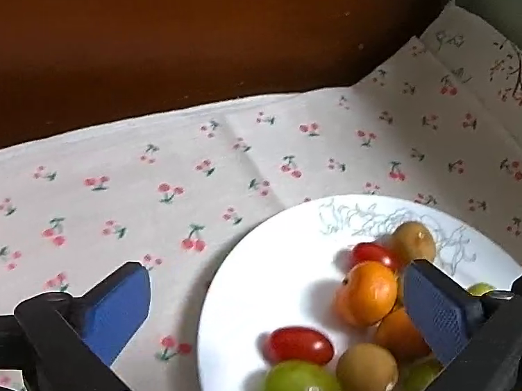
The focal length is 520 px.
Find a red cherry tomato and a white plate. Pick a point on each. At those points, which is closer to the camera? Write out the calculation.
Red cherry tomato: pixel (291, 344), depth ≈ 22.0 cm
White plate: pixel (279, 278), depth ≈ 26.1 cm
Depths: 22.0 < 26.1
Closer: red cherry tomato
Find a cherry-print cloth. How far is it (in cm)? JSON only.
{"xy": [457, 125], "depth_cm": 36.5}
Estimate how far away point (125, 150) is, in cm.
31.4
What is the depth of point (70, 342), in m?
0.08
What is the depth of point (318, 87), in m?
0.42
